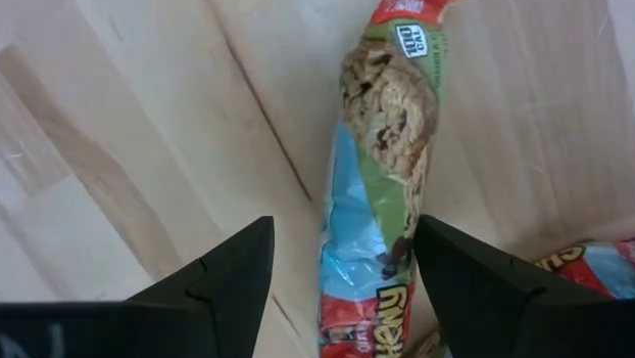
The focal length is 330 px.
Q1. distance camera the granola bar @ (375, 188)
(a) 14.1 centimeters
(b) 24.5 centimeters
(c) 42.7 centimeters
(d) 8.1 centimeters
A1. d

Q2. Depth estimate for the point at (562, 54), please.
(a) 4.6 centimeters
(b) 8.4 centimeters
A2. b

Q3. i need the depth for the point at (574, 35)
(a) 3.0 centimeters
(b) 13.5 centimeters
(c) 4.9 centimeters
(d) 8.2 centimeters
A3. d

